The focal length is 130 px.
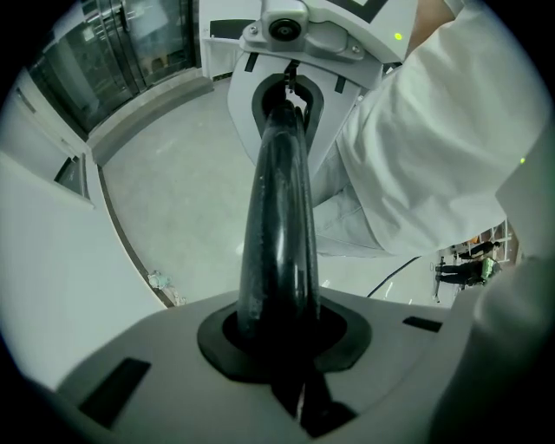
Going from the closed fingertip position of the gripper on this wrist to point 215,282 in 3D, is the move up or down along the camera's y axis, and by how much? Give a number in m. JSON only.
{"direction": "down", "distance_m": 0.414}

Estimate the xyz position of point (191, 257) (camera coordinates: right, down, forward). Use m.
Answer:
(-0.658, 0.292, 0.861)

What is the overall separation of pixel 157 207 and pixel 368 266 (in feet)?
6.949

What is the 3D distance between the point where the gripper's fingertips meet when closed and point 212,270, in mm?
975

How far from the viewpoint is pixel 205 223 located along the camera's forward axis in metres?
0.949

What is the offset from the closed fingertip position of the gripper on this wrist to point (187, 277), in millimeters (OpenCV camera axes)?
(-685, 379, 708)

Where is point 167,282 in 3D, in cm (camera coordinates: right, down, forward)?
(-83.2, 47.5, 75.5)

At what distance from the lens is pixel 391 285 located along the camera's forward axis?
4.020 feet

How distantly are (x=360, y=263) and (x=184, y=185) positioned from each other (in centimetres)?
183.8

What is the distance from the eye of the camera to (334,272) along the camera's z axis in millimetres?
1102

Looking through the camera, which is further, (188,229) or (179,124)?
(179,124)

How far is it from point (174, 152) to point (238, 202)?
0.874 metres

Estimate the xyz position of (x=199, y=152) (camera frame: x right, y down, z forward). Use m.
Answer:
(-0.765, -0.649, 1.069)

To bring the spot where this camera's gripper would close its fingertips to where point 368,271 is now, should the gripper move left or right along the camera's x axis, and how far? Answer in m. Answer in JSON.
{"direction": "right", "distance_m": 0.970}

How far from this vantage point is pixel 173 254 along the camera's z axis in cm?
83.0

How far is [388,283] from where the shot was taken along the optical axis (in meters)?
1.222

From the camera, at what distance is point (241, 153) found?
1164mm

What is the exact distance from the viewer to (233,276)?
2.976 feet

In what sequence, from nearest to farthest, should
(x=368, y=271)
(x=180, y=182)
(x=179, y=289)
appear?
1. (x=179, y=289)
2. (x=180, y=182)
3. (x=368, y=271)

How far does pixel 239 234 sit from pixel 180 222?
49.0cm

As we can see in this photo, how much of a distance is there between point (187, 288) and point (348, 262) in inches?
55.55

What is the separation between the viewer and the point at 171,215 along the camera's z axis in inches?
34.94

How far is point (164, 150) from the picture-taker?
0.986 metres

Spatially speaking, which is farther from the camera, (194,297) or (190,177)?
(190,177)

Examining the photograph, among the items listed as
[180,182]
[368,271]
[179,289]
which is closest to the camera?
[179,289]

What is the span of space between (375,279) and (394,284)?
0.430m
